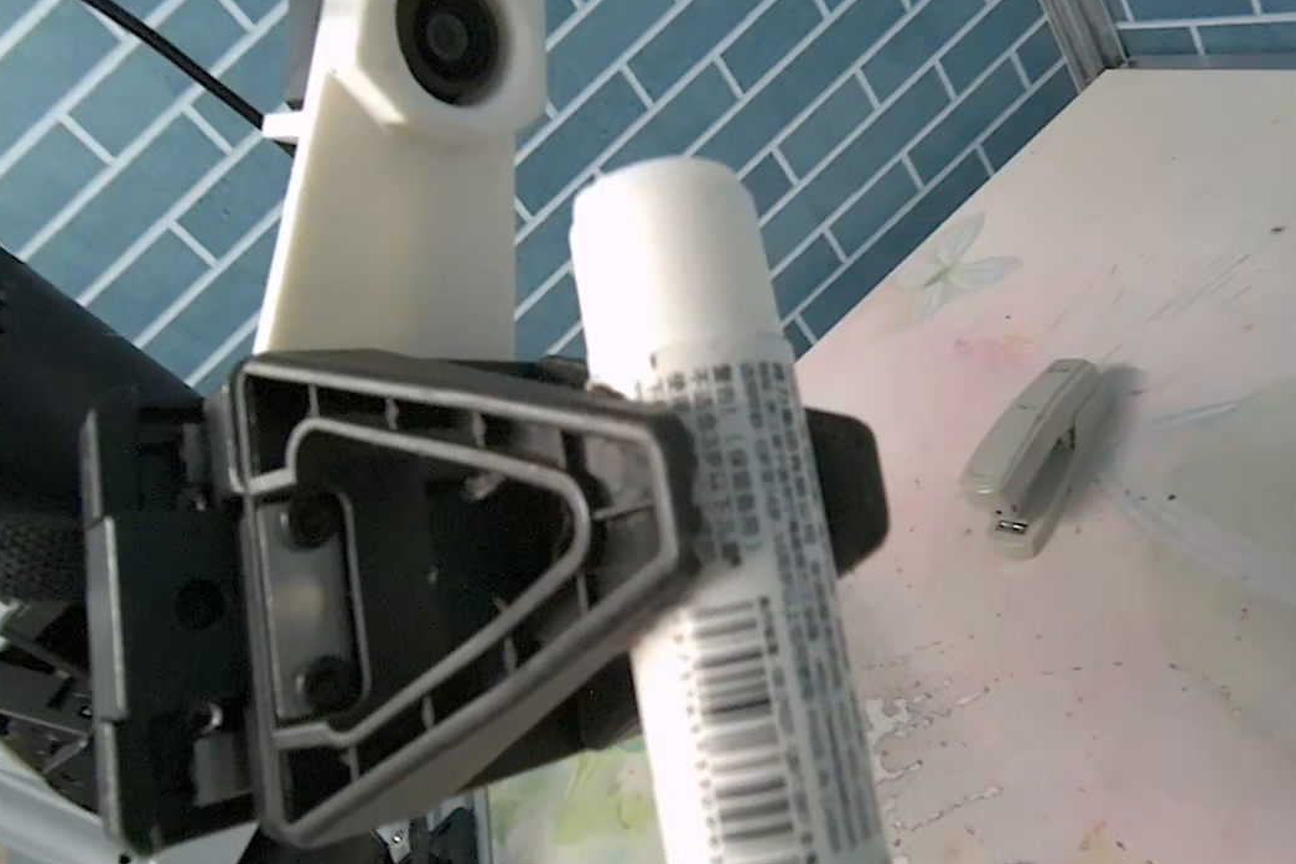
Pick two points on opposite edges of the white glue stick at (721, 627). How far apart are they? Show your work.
Real span ≈ 2.1 cm
Opposite edges: (641, 641), (837, 609)
Span in pixels = √((837 − 641)² + (641 − 609)²) = 199 px
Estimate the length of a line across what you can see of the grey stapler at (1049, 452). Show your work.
Real span ≈ 5.4 cm
Opposite edges: (999, 420), (1084, 475)
Span in pixels = √((1084 − 999)² + (475 − 420)²) = 101 px
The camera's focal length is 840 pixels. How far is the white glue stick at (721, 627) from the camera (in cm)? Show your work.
Depth = focal length × real span / span in pixels = 840 × 2.1 / 199 = 8.9 cm
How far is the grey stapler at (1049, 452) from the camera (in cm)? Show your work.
Depth = focal length × real span / span in pixels = 840 × 5.4 / 101 = 44.9 cm
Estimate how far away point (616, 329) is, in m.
0.09
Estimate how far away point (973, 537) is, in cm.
45.7
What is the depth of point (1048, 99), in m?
0.77
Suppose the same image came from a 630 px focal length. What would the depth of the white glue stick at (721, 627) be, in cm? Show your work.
Depth = focal length × real span / span in pixels = 630 × 2.1 / 199 = 6.6 cm
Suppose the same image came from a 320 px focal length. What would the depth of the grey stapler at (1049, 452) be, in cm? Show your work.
Depth = focal length × real span / span in pixels = 320 × 5.4 / 101 = 17.1 cm
